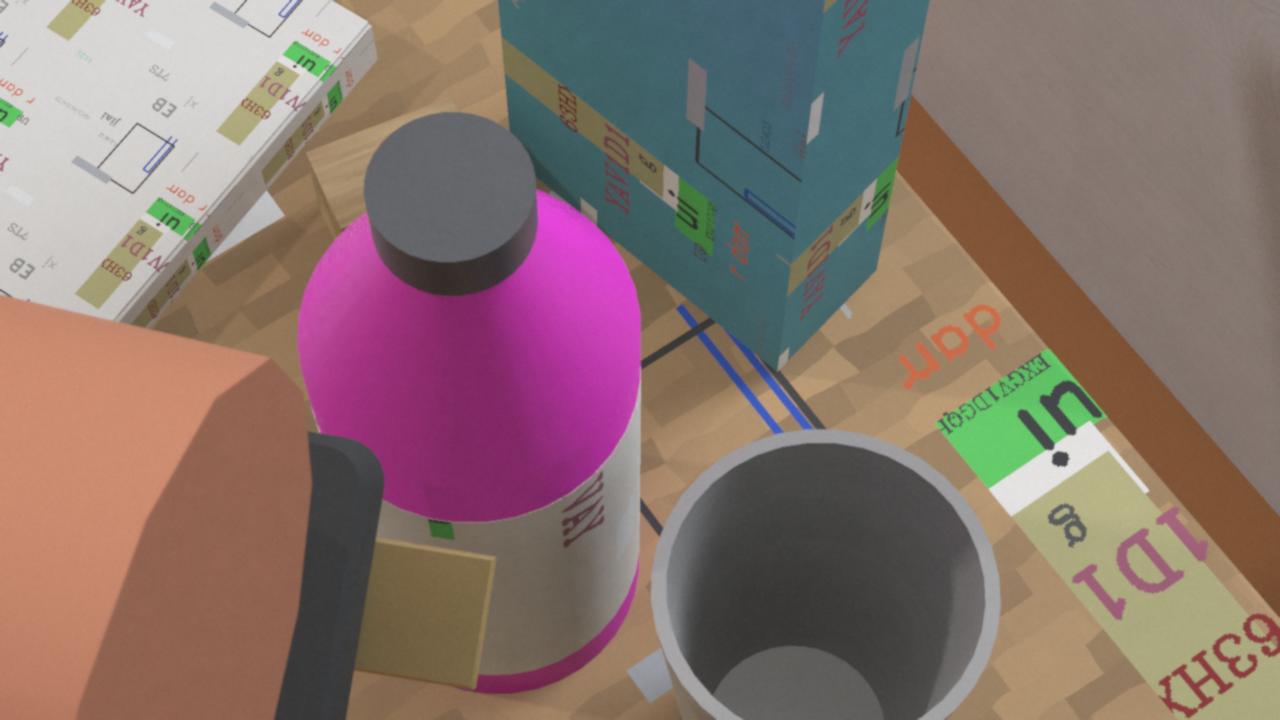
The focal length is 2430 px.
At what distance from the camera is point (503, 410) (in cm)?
45.0

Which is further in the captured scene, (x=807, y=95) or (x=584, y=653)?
(x=584, y=653)

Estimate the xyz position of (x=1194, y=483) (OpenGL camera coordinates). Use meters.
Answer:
(0.307, -0.068, -1.345)

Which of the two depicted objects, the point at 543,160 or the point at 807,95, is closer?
the point at 807,95

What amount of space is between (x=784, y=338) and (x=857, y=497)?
0.305ft

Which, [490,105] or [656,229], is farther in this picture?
[490,105]

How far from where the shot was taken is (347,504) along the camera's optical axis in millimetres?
369

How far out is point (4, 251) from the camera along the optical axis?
60.6 centimetres

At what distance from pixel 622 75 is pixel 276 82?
4.67 inches

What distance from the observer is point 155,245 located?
607 millimetres

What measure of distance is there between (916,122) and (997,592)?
0.987 meters

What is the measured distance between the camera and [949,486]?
489mm

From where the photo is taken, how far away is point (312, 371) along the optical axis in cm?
46.5

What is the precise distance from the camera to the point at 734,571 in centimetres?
53.1

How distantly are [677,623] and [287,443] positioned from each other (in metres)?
0.263

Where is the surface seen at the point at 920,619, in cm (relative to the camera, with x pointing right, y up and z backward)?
(6.1, -5.6, -52.6)

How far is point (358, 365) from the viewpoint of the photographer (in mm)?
452
